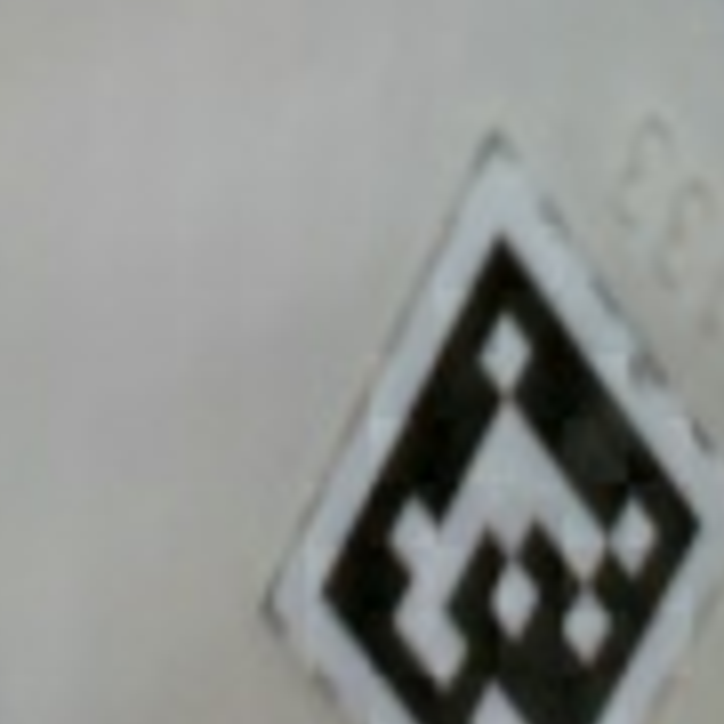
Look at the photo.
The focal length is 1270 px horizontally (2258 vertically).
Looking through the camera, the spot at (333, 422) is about 8.9 centimeters away.
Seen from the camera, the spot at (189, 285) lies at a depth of 8.7 centimeters.
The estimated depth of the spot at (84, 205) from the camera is 8.6 centimeters.
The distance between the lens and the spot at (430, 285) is 8.7 centimeters.
